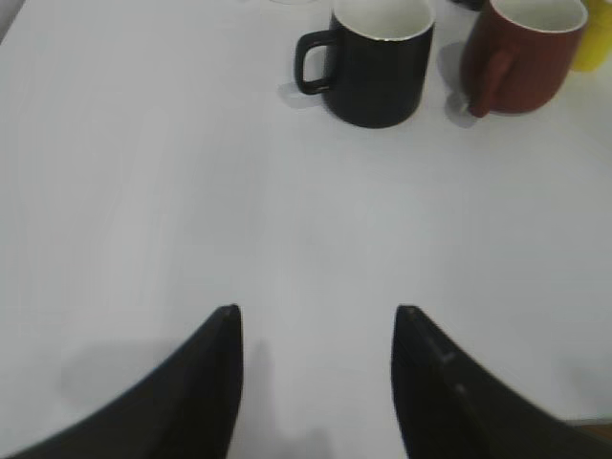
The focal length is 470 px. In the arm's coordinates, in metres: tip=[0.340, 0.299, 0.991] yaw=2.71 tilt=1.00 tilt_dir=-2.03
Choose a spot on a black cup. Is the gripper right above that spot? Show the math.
Black cup: at (377, 40)
Spot straight below the gripper: (295, 455)
Error right in the image: about 0.051 m
Error up in the image: about 0.263 m
Image right, in the arm's axes = (cos(yaw), sin(yaw)) = (cos(2.71), sin(2.71)) = (-0.908, 0.418)
Image up, in the arm's axes = (-sin(yaw), cos(yaw)) = (-0.418, -0.908)
Move = error right * image right + error up * image up = 0.051 * (-0.908, 0.418) + 0.263 * (-0.418, -0.908) = (-0.156, -0.217) m
New position = tip + move = (0.340, 0.299) + (-0.156, -0.217) = (0.184, 0.082) m
Distance to move = sqrt((-0.156)^2 + (-0.217)^2) = 0.267 m
Lined up (within 0.02 m)? 0.267 >= 0.02, so no
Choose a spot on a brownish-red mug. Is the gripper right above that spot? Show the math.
Brownish-red mug: at (523, 42)
Spot straight below the gripper: (295, 455)
Error right in the image: about 0.168 m
Error up in the image: about 0.281 m
Image right, in the arm's axes = (cos(yaw), sin(yaw)) = (cos(2.71), sin(2.71)) = (-0.908, 0.418)
Image up, in the arm's axes = (-sin(yaw), cos(yaw)) = (-0.418, -0.908)
Move = error right * image right + error up * image up = 0.168 * (-0.908, 0.418) + 0.281 * (-0.418, -0.908) = (-0.270, -0.185) m
New position = tip + move = (0.340, 0.299) + (-0.270, -0.185) = (0.070, 0.114) m
Distance to move = sqrt((-0.270)^2 + (-0.185)^2) = 0.327 m
Lined up (within 0.02 m)? 0.327 >= 0.02, so no
